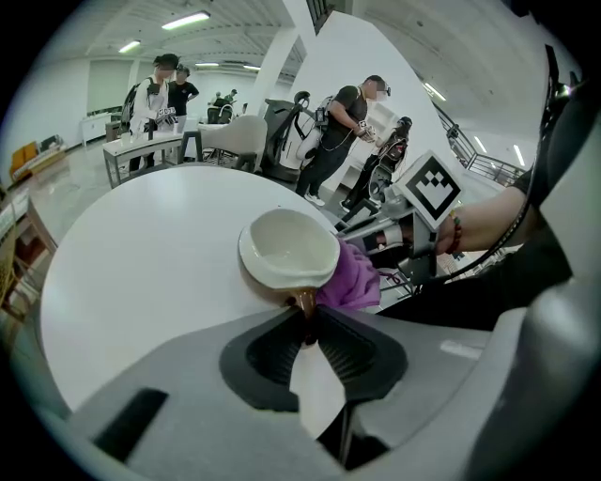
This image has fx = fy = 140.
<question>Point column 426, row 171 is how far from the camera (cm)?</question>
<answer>11.7</answer>
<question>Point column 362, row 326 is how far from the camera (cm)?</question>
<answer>6.4</answer>
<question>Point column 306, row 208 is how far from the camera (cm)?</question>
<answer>32.9</answer>
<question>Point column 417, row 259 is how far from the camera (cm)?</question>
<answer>15.2</answer>
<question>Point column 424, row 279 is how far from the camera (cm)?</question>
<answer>15.5</answer>
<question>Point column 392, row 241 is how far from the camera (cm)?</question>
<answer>15.6</answer>
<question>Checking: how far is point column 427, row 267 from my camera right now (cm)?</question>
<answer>15.1</answer>
